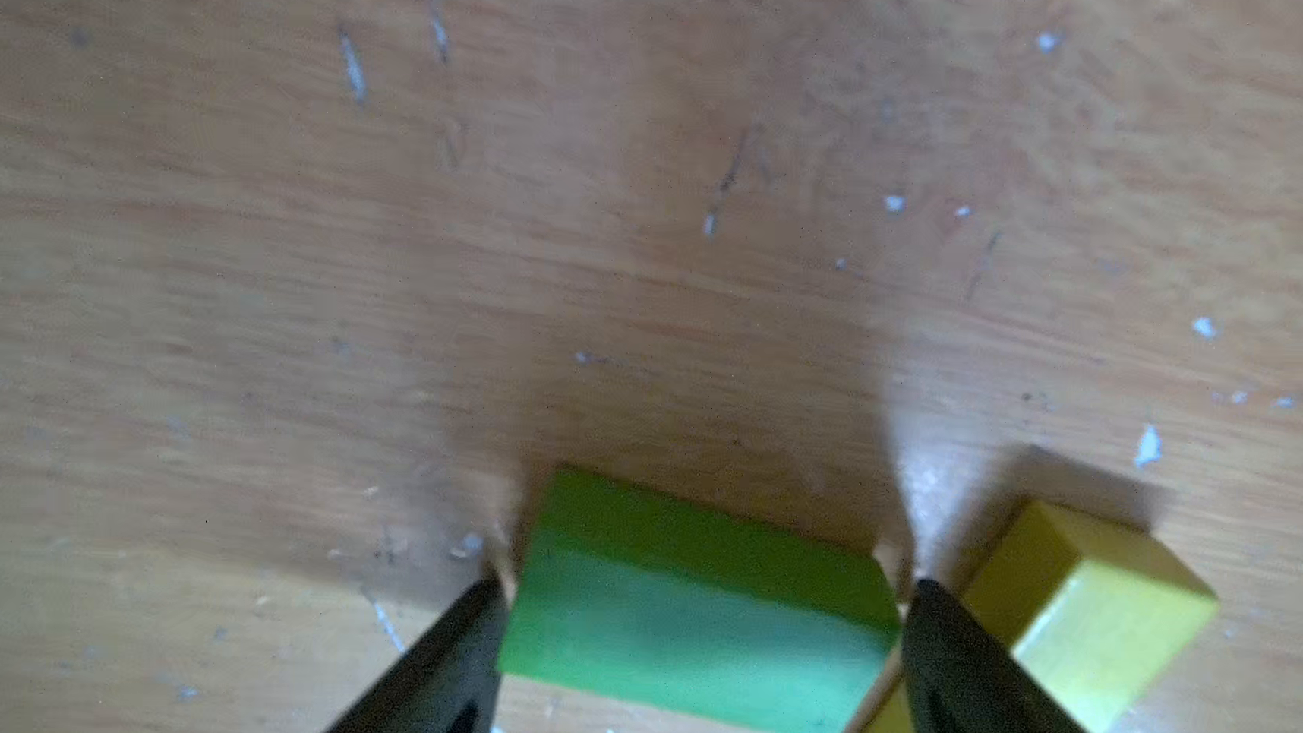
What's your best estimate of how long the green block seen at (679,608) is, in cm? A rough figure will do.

6 cm

